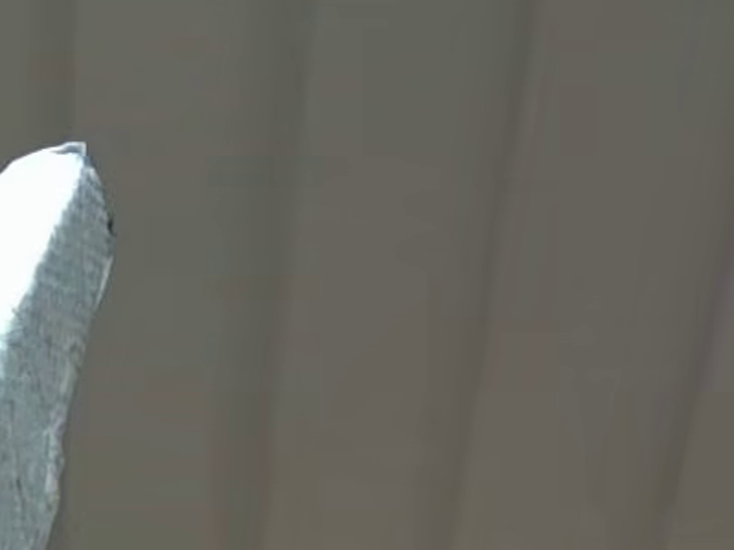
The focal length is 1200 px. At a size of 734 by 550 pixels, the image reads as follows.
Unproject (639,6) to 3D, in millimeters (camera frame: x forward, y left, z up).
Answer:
(367, -84, 83)

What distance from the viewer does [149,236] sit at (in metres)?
0.436

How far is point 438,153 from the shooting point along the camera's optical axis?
0.400 m

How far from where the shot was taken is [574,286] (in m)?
0.408

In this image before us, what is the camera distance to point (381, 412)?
1.461 feet

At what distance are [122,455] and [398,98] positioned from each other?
0.186 meters

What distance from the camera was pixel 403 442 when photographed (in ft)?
1.472

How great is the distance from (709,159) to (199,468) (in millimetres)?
227

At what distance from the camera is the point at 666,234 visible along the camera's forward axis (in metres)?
0.394

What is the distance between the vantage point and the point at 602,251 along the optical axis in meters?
0.401

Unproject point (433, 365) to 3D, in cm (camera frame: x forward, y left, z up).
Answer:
(43.3, -2.4, -3.3)

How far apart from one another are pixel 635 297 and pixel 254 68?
0.490 ft

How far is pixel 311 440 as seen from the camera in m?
0.456

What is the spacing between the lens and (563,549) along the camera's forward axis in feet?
1.484

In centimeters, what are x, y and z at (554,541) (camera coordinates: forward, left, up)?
(45.2, -7.0, -10.1)
